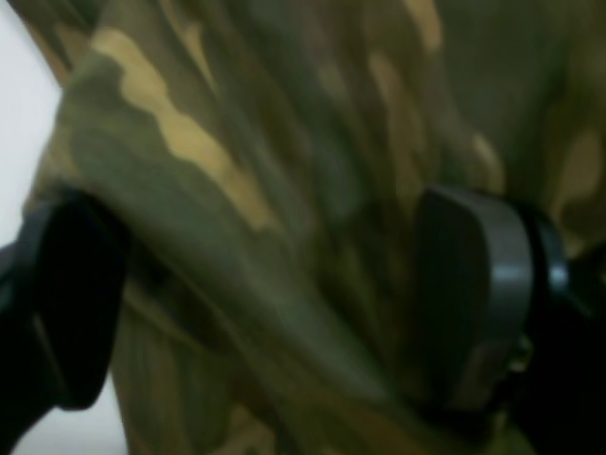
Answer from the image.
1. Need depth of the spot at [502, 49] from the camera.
Looks like 10.1 centimetres.
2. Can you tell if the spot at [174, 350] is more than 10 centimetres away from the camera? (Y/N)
Y
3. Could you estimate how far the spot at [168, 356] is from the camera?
It's 14.0 centimetres away.
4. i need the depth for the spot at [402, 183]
Maybe 11.0 centimetres.
